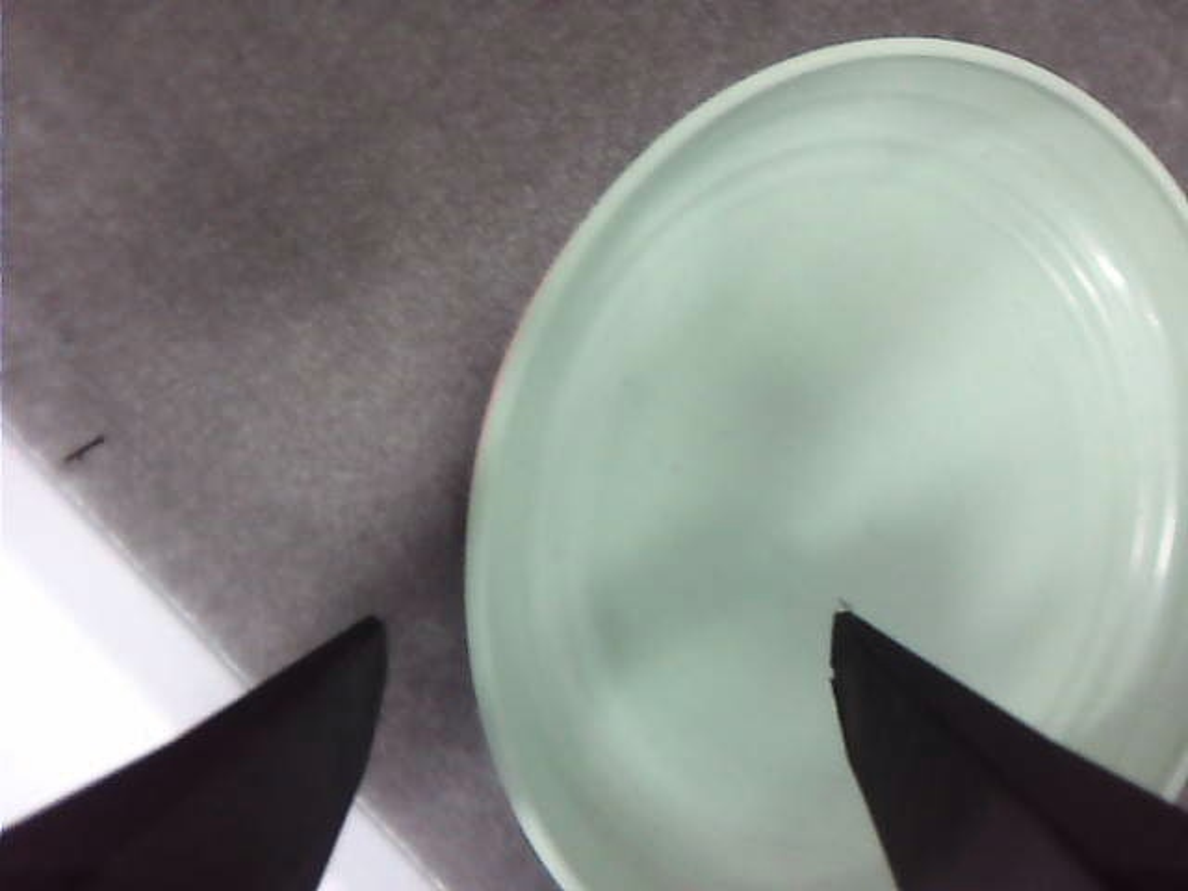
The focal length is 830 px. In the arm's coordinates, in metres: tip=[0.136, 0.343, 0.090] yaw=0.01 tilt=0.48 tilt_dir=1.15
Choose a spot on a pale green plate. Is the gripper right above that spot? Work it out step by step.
Pale green plate: at (856, 351)
Spot straight below the gripper: (554, 594)
Error right in the image ≈ 0.076 m
Error up in the image ≈ 0.058 m
Image right, in the arm's axes = (cos(yaw), sin(yaw)) = (cos(0.01), sin(0.01)) = (1.000, 0.010)
Image up, in the arm's axes = (-sin(yaw), cos(yaw)) = (-0.010, 1.000)
Move = error right × image right + error up × image up = 0.076 × (1.000, 0.010) + 0.058 × (-0.010, 1.000) = (0.075, 0.059) m
Target = tip + move = (0.136, 0.343) + (0.075, 0.059) = (0.211, 0.402) m
Distance to move = √(0.075² + 0.059²) = 0.095 m
Lined up (within 0.02 m)? 0.095 ≥ 0.02, so no
